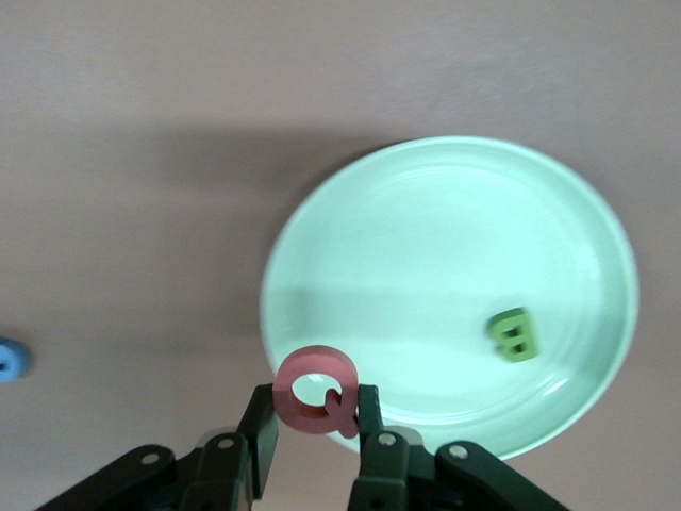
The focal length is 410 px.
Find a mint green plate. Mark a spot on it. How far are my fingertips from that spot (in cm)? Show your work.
Where the fingertips would meet: at (315, 407), depth ≈ 16.4 cm
Mint green plate: at (438, 234), depth ≈ 23.2 cm
Forward = object depth - fingertip depth = 23.2 - 16.4 = 6.8 cm
Right of the fingertips ≈ 6.5 cm
Down from the fingertips ≈ -7.2 cm
Total distance = sqrt(forward^2 + right^2 + down^2) = sqrt(6.8^2 + 6.5^2 + (-7.2)^2) = 11.8 cm
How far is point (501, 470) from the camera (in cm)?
10.1
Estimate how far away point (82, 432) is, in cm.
30.0
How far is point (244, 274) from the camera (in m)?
0.250
